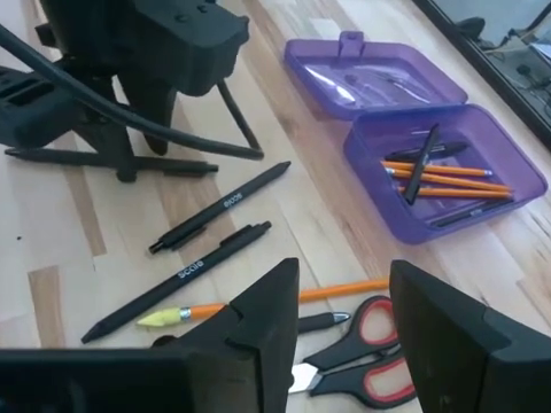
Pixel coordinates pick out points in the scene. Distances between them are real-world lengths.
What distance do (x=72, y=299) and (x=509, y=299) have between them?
357 millimetres

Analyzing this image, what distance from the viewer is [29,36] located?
35.0 cm

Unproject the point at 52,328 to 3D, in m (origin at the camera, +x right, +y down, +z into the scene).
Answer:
(-0.128, 0.071, 0.227)

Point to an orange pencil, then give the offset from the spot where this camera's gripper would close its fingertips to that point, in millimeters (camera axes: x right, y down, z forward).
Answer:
(338, 290), offset (27, 45, 176)

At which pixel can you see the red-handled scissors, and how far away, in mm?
(362,345), 258 mm

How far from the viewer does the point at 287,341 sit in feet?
0.269

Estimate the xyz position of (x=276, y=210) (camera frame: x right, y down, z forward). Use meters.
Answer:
(0.001, 0.003, 0.316)

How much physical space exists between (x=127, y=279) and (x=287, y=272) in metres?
0.191

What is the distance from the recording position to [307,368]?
244 mm

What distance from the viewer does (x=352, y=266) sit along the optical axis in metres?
0.306

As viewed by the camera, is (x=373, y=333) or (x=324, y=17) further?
(x=324, y=17)

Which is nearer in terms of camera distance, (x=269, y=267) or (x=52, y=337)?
(x=52, y=337)

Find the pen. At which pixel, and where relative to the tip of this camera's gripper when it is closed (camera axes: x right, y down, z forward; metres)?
(178, 168), offset (-0.099, -0.050, 0.203)

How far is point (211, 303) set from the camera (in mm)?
258

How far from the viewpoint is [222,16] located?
21.2 centimetres

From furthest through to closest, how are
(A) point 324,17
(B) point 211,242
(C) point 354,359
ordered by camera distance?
1. (A) point 324,17
2. (B) point 211,242
3. (C) point 354,359

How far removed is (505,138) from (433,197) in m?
0.140

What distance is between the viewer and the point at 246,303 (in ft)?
0.251

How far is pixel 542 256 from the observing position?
378 mm

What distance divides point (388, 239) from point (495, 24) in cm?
347.6
